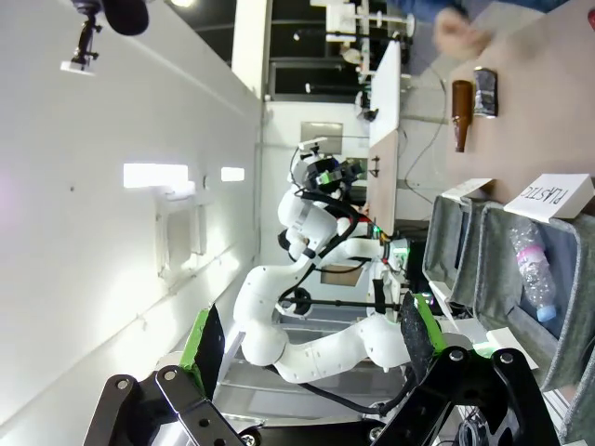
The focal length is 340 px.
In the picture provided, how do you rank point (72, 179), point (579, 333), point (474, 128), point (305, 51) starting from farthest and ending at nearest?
point (305, 51) > point (72, 179) > point (474, 128) > point (579, 333)

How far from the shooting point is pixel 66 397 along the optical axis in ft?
4.653

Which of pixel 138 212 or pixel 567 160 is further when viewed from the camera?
pixel 138 212

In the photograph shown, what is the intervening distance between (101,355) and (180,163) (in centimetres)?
187.3

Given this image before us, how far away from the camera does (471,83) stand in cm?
68.5

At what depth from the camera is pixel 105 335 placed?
187.3cm

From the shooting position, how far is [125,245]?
7.151 feet

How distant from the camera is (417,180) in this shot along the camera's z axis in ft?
6.132

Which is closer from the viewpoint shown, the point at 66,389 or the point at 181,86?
the point at 66,389

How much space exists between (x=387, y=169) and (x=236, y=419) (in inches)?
113.33

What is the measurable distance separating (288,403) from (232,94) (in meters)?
4.003

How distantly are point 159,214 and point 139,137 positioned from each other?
67.0 cm

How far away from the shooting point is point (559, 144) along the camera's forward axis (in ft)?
1.391

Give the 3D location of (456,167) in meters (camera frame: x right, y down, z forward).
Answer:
(0.438, -0.175, 0.884)

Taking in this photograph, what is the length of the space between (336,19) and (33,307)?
504.3 cm

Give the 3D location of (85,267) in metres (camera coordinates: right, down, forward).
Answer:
(-1.305, 0.230, 1.744)

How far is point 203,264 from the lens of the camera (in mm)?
3559

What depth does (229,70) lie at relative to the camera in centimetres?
416.3

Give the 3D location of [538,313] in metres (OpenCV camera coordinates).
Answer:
(0.360, 0.129, 0.415)

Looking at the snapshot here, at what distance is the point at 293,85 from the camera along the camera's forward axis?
554.9 centimetres

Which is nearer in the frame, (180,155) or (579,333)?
(579,333)

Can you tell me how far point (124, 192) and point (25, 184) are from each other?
89.2 cm

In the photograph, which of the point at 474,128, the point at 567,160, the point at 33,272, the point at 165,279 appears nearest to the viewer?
the point at 567,160
